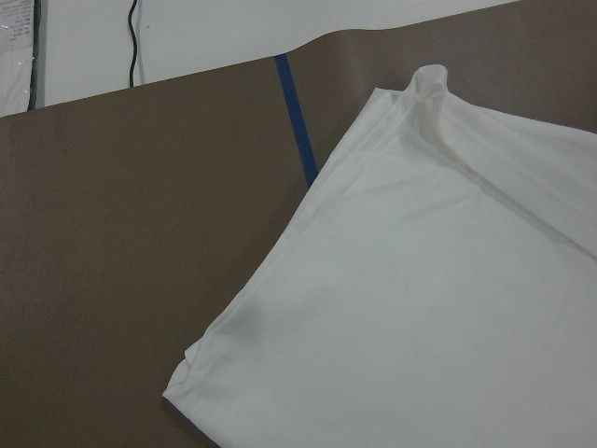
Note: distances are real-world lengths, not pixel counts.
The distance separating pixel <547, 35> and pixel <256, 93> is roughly 0.246 m.
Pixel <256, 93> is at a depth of 0.359 m.
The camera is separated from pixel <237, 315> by 0.302 m.
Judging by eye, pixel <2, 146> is 0.360 m from the camera.
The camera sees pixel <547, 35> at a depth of 0.359 m.
